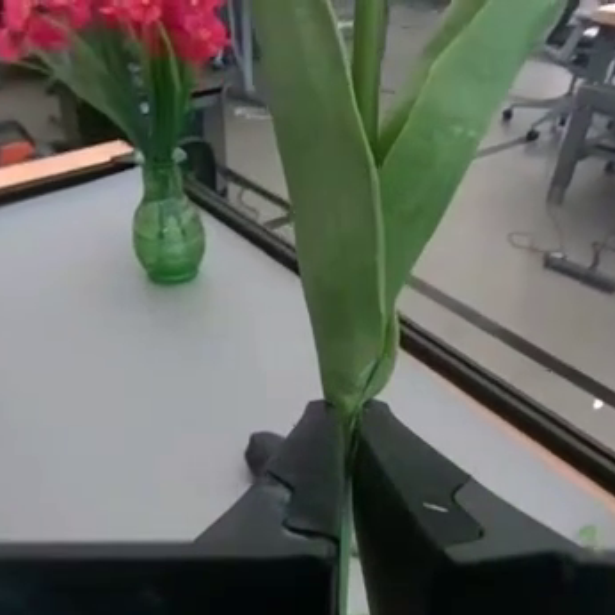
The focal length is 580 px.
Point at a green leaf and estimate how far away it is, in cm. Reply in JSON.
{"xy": [324, 150], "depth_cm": 9.3}
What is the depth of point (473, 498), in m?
0.068
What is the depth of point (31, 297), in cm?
57.7
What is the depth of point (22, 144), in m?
1.721
